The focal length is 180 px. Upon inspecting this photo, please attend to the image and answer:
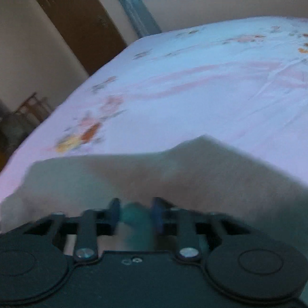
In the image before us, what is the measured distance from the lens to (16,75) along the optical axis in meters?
1.385

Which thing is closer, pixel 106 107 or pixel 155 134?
pixel 155 134

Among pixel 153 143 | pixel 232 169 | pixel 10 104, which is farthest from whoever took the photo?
pixel 10 104

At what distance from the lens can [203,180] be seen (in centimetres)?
14.8

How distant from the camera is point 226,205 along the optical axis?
0.417 ft

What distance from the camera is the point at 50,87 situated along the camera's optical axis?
1.771m

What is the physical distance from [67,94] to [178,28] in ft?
5.070

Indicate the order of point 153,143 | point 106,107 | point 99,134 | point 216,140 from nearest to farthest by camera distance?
point 216,140, point 153,143, point 99,134, point 106,107

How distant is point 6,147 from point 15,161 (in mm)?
1130

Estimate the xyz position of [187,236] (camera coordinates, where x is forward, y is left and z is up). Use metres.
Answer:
(0.068, -0.015, -0.035)

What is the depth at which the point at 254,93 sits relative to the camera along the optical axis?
0.224 meters

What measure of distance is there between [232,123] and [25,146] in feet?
2.340

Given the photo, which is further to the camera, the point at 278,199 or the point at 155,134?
the point at 155,134

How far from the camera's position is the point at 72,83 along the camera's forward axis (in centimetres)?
199.9

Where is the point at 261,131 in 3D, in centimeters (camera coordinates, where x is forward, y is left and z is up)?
(17.7, -12.6, 2.7)

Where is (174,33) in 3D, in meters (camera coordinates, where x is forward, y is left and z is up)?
(0.886, -0.137, 0.737)

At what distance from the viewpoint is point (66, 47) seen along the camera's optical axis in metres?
1.799

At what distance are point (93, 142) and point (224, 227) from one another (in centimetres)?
31.0

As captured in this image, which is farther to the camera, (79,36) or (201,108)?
(79,36)

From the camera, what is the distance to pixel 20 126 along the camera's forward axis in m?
1.436

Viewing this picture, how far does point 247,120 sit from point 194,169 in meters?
0.107

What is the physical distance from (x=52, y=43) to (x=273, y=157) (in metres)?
2.494

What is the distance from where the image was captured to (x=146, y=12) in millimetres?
1158
